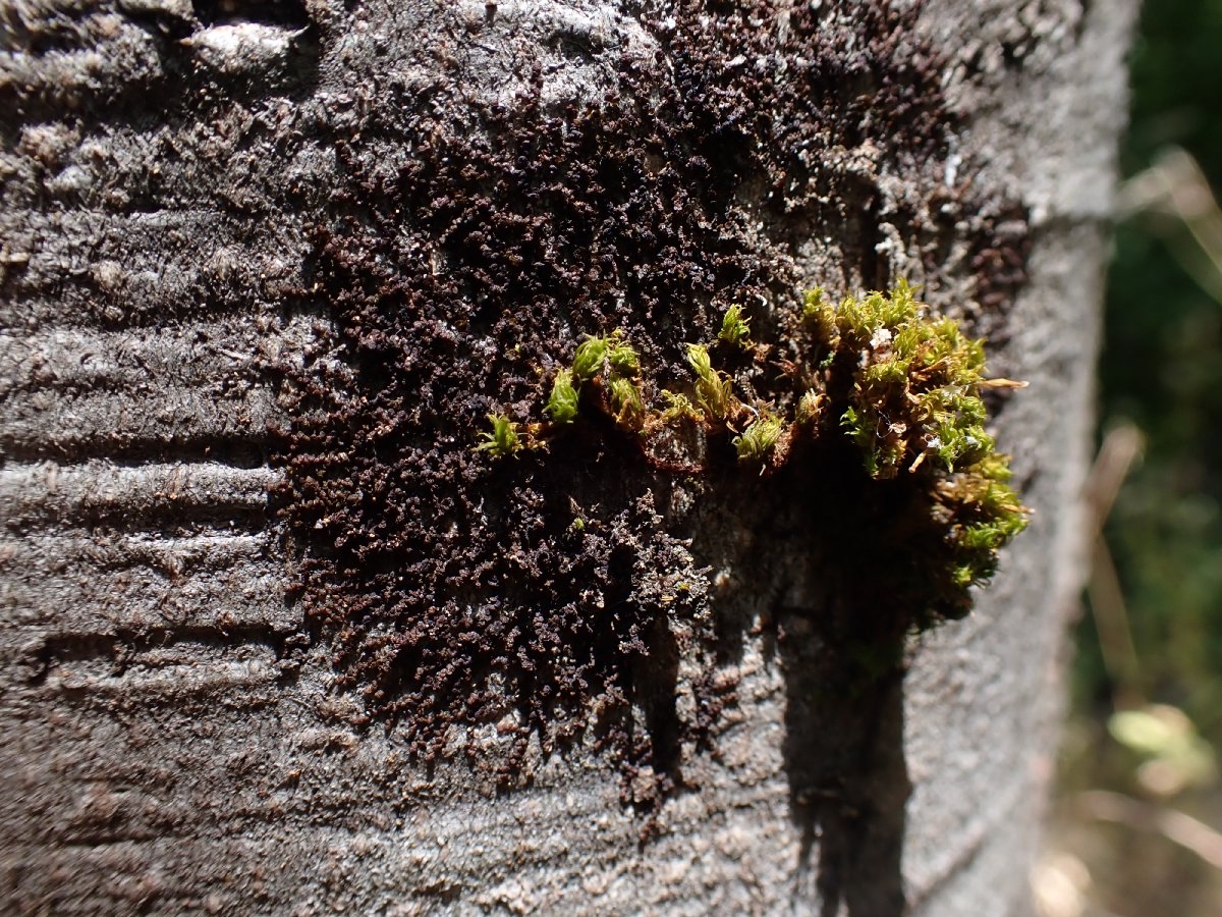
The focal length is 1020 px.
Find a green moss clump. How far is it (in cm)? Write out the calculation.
Location: (829, 403)
Endpoints: (574, 355), (1004, 463)
Apparent size = sqrt((1004 - 574)**2 + (463 - 355)**2) = 443 px
Actual size ~ 3.4 cm
Depth = focal length * actual size / apparent size = 1020 * 3.4 / 443 = 7.8 cm
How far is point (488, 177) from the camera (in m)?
0.07
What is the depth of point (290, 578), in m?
0.07
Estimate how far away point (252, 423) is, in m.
0.07
